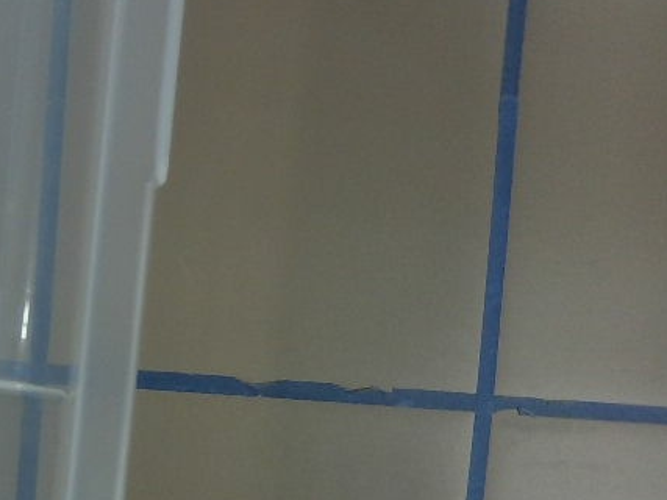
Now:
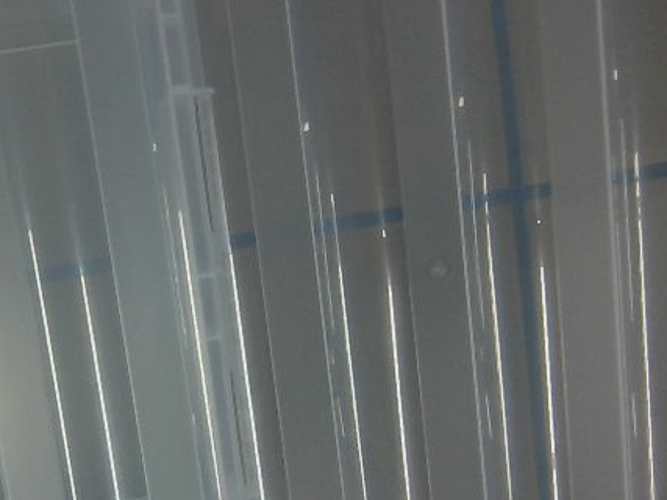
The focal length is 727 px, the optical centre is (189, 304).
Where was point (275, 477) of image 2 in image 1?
out of view
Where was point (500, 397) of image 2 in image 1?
out of view
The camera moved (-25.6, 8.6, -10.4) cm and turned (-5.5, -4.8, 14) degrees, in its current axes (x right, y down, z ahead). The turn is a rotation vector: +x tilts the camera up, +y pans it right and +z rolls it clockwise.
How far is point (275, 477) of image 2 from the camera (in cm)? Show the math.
Same point in image 1: out of view, so can't triangulate
Estimated depth ≈ 50.6 cm
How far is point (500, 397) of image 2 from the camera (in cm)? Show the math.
Same point in image 1: out of view, so can't triangulate
Estimated depth ≈ 50.3 cm
